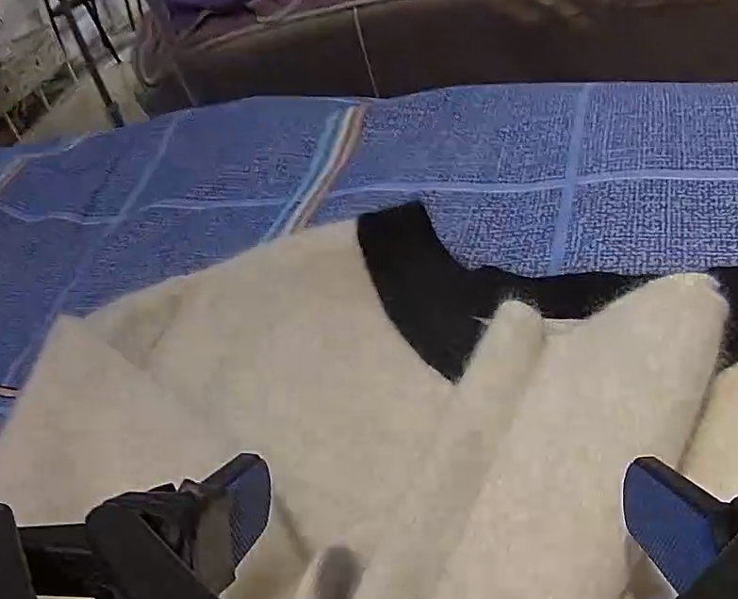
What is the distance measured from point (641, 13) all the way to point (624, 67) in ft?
0.233

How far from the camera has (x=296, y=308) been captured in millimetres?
328

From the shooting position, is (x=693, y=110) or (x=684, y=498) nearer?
(x=684, y=498)

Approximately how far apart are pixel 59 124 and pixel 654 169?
311.8 cm

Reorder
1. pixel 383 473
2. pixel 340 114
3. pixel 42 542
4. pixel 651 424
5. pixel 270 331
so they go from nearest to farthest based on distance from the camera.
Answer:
pixel 42 542
pixel 651 424
pixel 383 473
pixel 270 331
pixel 340 114

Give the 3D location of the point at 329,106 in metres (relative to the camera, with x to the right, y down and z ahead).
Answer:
(-0.031, -0.140, 0.504)

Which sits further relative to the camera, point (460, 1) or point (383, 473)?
point (460, 1)

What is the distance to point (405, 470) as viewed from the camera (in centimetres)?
26.1

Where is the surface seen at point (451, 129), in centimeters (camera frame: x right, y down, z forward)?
(5.0, -10.6, 43.2)

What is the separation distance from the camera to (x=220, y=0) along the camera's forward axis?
0.893 m

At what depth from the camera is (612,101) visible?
40.4 cm

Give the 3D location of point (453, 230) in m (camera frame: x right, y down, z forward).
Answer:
(0.043, -0.036, 0.361)

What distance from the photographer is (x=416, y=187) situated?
396 mm

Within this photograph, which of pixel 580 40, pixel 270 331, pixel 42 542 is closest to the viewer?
pixel 42 542

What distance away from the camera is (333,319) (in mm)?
321

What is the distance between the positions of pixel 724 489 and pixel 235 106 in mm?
453

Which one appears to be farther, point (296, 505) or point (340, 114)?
point (340, 114)

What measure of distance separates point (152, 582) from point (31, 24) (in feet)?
12.714

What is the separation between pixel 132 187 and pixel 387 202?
0.220 meters

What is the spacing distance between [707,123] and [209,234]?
11.91 inches

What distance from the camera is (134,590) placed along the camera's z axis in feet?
0.231

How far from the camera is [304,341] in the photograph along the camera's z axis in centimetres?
31.8

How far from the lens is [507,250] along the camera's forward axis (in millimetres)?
339
